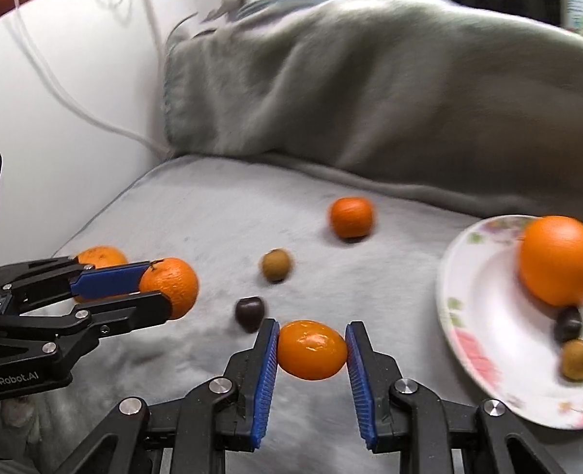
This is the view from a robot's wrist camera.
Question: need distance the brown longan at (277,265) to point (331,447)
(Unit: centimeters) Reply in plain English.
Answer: The segment joining the brown longan at (277,265) and point (331,447) has a length of 13.9 centimetres.

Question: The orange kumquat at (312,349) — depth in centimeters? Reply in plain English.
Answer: The depth at the orange kumquat at (312,349) is 10.2 centimetres.

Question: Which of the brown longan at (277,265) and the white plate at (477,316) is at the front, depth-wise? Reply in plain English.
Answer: Looking at the brown longan at (277,265) and the white plate at (477,316), what sits nearer the lens is the white plate.

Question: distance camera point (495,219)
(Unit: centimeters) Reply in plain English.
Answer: As far as I can tell, point (495,219) is 20.0 centimetres from the camera.

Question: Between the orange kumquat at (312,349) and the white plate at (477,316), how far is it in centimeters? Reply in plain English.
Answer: Between the white plate at (477,316) and the orange kumquat at (312,349), the distance is 13.1 centimetres.

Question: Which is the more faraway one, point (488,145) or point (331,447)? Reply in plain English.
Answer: Between point (488,145) and point (331,447), the object deeper in the scene is point (488,145).

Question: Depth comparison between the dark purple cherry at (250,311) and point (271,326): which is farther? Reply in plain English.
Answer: Looking at the dark purple cherry at (250,311) and point (271,326), the one further back is the dark purple cherry at (250,311).

